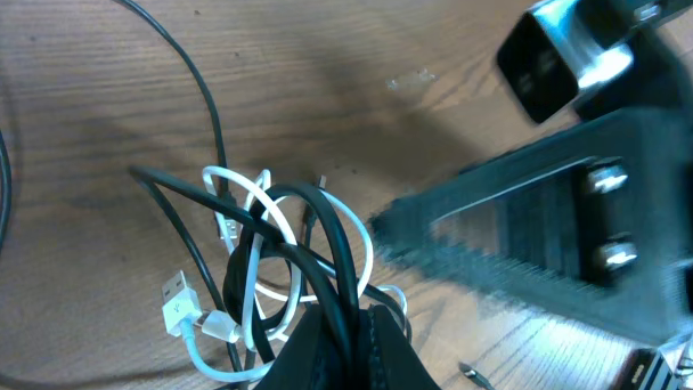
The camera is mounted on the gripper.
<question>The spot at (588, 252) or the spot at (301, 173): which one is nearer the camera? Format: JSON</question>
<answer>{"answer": "spot at (588, 252)"}</answer>
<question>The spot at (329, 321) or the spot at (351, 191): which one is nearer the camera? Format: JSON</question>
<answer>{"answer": "spot at (329, 321)"}</answer>
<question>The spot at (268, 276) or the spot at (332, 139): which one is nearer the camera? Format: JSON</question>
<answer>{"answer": "spot at (268, 276)"}</answer>
